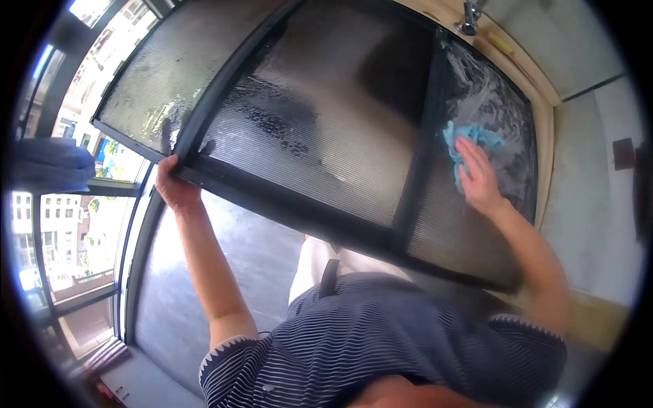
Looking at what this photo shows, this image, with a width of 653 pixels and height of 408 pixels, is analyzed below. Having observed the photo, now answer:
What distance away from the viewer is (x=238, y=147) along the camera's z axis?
0.874ft

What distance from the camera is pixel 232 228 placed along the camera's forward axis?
4.029 ft

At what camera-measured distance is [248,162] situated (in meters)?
0.265

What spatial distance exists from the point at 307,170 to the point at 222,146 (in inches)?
5.11

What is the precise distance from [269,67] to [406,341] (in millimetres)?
420

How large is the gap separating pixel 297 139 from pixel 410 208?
18.2 centimetres

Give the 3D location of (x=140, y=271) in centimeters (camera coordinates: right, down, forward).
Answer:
(-152.7, 60.4, 108.2)

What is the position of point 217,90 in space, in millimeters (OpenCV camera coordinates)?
(-168, -158, 250)

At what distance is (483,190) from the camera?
0.269 meters

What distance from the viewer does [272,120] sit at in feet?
0.892

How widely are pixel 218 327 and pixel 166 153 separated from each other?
272mm

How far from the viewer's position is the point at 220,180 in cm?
25.1

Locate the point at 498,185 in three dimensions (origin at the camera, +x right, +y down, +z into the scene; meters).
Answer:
(0.347, -0.024, 0.327)

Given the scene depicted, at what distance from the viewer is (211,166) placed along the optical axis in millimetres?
255

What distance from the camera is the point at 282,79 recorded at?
0.921 feet

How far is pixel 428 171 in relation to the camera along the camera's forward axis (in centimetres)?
28.9
